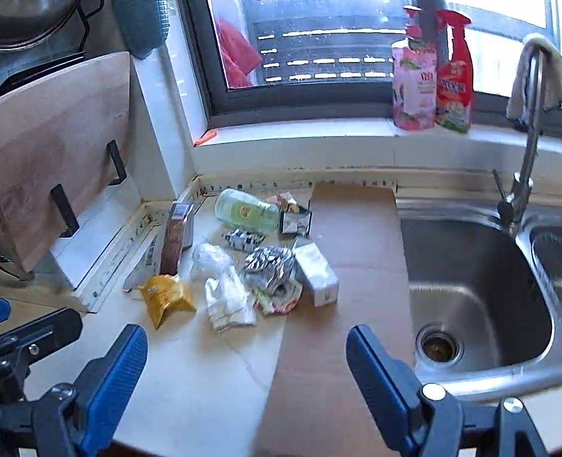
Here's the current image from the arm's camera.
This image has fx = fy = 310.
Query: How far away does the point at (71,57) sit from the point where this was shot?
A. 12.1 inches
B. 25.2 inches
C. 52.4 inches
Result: A
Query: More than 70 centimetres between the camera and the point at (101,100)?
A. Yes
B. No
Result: B
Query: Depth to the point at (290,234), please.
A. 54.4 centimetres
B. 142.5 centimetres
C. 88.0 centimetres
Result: A
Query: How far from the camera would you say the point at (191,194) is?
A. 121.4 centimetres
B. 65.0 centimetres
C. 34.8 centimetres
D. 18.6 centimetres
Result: B
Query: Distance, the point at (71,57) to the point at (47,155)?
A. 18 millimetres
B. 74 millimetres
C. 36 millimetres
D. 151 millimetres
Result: D
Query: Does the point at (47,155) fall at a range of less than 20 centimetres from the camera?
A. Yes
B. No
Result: B
